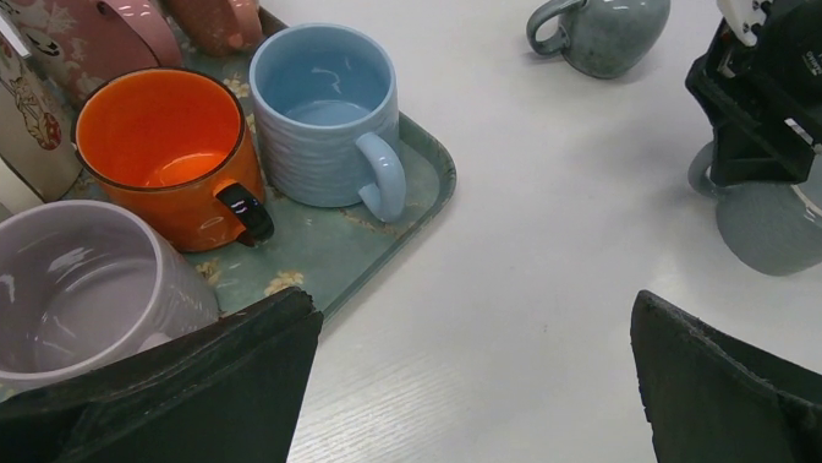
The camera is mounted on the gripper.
range to the handle near (382, 195) from gripper tips: 204 mm
the round grey mug near (788, 225) lateral side relative to the gripper: Right
the round grey mug near (788, 225) depth along approach from the fingertips: 169 mm
